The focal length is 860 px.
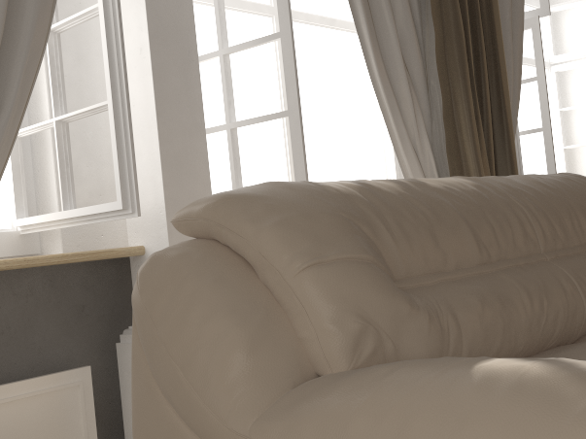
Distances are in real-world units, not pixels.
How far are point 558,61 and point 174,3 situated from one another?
3899mm

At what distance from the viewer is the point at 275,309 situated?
1.55m

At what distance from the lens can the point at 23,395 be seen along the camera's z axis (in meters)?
2.61

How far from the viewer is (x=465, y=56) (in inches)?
127

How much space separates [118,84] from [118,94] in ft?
0.09

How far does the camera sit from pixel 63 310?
2861 mm

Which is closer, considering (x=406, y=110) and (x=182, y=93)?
(x=182, y=93)

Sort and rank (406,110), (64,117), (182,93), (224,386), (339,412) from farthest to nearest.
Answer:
(406,110), (182,93), (64,117), (224,386), (339,412)

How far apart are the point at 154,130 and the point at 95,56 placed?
0.47 metres

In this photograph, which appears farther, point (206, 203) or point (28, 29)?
point (28, 29)

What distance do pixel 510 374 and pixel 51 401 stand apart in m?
1.84

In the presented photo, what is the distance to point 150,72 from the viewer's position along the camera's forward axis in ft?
9.01

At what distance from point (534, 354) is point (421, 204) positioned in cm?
44

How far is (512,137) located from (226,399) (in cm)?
236

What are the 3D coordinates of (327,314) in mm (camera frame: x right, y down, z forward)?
(61, 164, 1493)

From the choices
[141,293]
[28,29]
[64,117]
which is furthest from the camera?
[64,117]

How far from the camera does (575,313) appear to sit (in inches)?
81.2

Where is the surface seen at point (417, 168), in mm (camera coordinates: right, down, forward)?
(459, -188, 3152)

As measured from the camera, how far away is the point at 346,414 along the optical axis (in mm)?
1293

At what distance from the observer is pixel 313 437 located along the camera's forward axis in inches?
51.8

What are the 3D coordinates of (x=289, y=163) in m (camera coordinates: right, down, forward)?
(-0.02, -0.25, 3.89)

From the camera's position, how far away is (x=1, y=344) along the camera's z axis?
2695 mm

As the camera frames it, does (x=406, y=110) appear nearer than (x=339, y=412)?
No
